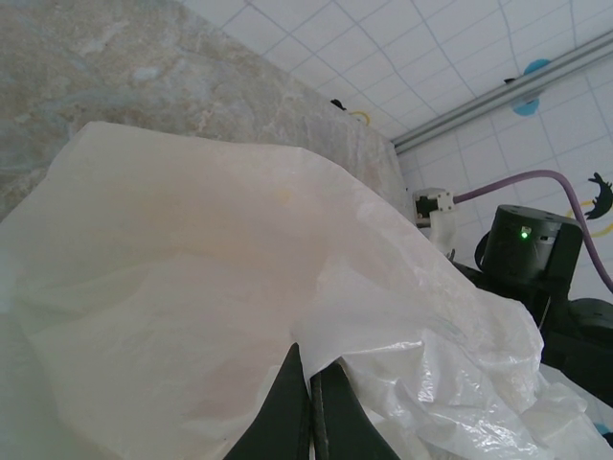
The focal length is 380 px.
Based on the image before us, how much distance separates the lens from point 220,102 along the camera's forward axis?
1.411 ft

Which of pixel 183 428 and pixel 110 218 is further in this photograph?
pixel 110 218

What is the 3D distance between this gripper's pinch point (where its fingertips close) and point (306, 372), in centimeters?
2.1

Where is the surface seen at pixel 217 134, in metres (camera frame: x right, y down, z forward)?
(-0.096, -0.106, 0.410)

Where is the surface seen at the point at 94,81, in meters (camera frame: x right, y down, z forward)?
(-0.177, -0.125, 0.311)

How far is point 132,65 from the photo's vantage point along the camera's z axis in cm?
34.9

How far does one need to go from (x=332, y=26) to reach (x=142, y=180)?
39.6cm

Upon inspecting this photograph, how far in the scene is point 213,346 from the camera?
26.6 centimetres

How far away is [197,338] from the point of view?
0.265 meters

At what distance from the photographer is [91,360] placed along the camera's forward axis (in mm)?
228

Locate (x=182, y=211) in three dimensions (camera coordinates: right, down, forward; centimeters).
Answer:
(-9.1, -1.5, 27.7)

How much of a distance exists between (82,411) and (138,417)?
31 mm

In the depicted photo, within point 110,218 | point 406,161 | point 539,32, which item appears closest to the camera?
point 110,218

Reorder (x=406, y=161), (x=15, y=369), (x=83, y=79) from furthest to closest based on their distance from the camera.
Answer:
(x=406, y=161) → (x=83, y=79) → (x=15, y=369)

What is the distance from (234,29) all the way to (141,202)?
0.342 metres

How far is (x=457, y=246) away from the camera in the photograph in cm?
79.8

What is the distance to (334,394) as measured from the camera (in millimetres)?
67

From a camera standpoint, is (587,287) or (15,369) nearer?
(15,369)

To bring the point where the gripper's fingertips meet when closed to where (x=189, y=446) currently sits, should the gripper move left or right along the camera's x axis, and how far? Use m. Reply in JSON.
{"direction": "left", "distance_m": 0.072}

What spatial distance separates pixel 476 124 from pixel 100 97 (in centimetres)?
74.2

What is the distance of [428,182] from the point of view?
0.856 meters

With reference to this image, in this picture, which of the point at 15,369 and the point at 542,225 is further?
the point at 542,225

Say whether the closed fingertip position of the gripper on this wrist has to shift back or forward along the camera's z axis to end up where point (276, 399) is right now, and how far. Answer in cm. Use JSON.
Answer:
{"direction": "back", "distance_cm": 3.0}

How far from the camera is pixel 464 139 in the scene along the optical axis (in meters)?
0.819

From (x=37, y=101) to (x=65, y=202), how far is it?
8.2 centimetres

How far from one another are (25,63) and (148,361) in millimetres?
234

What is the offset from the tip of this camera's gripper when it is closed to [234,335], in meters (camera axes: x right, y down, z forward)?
(-0.053, 0.043, 0.177)
